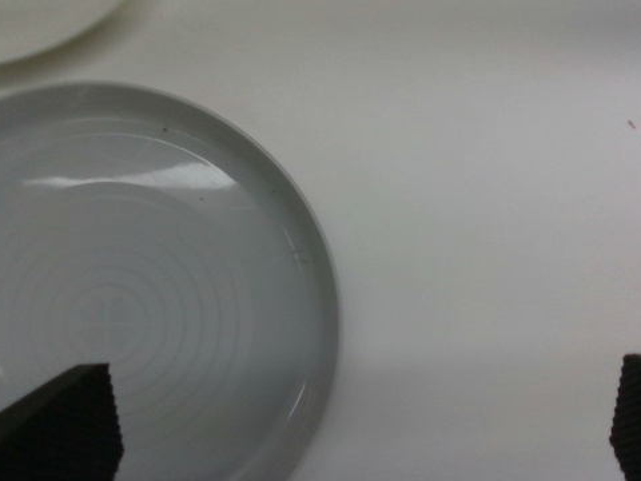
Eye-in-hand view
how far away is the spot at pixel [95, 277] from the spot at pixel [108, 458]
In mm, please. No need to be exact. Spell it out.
one hundred thirty-eight millimetres
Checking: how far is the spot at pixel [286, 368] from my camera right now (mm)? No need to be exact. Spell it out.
two hundred forty-four millimetres
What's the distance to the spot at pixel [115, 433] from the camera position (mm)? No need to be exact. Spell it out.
one hundred twenty millimetres
